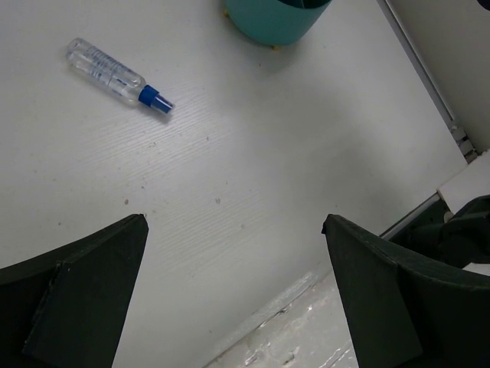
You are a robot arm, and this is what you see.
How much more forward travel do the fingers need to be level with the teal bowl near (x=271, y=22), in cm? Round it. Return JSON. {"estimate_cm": 34}
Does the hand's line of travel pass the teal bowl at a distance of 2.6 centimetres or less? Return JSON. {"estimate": false}
